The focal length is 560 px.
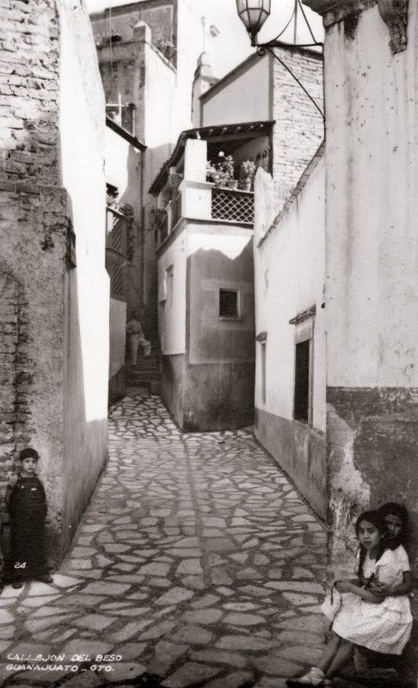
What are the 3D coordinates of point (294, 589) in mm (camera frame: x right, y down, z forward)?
(774, 2220, 5074)

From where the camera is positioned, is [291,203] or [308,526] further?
[291,203]

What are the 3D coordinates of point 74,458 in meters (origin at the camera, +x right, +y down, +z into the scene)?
(-1.53, 1.30, 6.36)

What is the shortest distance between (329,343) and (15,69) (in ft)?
13.3

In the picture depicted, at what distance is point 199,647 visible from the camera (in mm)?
3971

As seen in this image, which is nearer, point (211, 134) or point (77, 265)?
point (77, 265)

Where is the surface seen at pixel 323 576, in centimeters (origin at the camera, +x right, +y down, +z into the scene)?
(109, 222, 535)

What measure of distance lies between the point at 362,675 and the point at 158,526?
12.6 feet

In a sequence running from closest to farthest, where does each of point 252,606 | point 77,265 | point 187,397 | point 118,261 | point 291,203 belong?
point 252,606, point 77,265, point 291,203, point 187,397, point 118,261

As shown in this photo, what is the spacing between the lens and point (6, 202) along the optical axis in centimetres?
533

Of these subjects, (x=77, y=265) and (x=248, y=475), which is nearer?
(x=77, y=265)

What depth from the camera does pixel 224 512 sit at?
769 centimetres

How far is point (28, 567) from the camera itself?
17.3ft

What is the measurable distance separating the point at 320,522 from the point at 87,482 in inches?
124

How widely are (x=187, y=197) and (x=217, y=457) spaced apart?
6.82 metres

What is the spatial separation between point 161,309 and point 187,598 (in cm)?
1464

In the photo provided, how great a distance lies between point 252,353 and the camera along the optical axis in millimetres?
14914

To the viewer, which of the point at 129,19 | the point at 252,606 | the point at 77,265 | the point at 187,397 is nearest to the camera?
the point at 252,606

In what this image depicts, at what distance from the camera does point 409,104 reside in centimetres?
373

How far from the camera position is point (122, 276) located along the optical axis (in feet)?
58.2

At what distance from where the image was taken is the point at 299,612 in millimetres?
4586

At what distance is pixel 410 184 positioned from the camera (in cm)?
370

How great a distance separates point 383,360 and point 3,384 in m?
3.45
